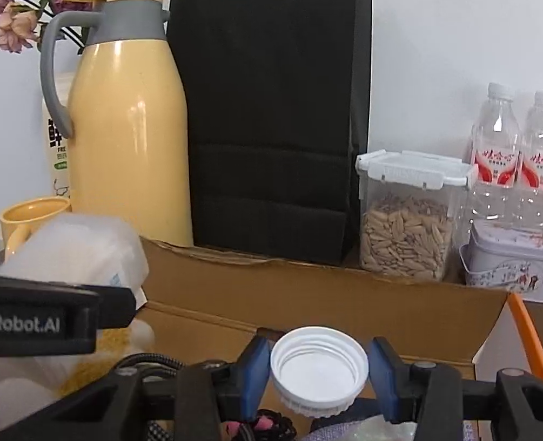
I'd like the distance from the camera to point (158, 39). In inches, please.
15

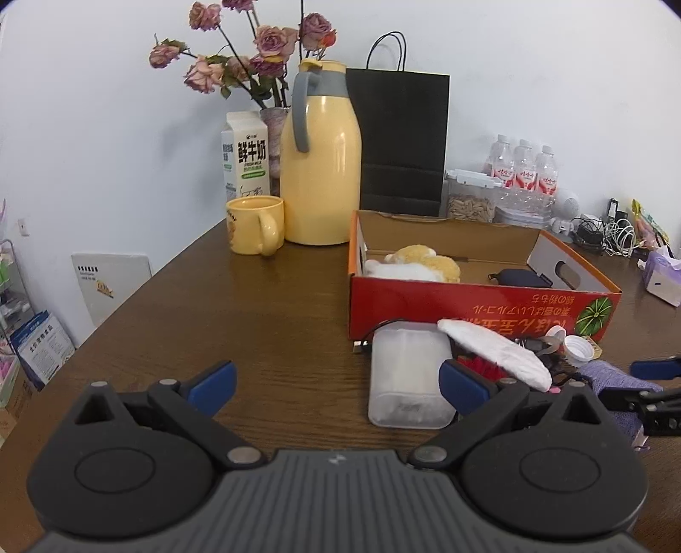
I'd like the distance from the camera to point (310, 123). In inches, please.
17

